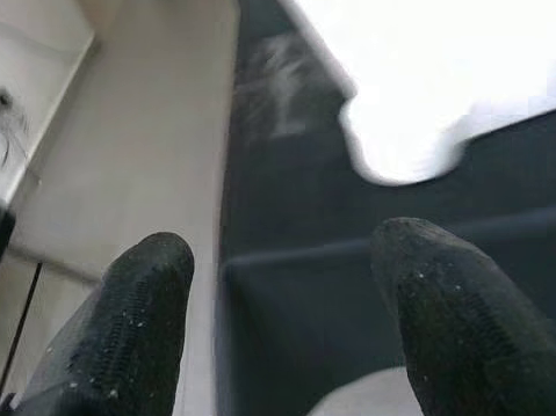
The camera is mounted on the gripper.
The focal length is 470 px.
Prompt: Next: depth of the spot at 232,201 minus depth of the spot at 506,289. Give it in inches.
Response: 10.5

Prompt: Next: depth of the spot at 258,128 minus depth of the spot at 223,284. Give it in inches.
Response: 3.3

Prompt: Next: depth of the spot at 475,151 minus depth of the spot at 149,250. Give it in inches.
Response: 8.3

Prompt: What distance is there between the spot at 223,284 and the spot at 475,151 in inches?
Response: 7.0

Prompt: how about the spot at 497,284, is it farther than 5 inches from the camera
(Y/N)
Response: N

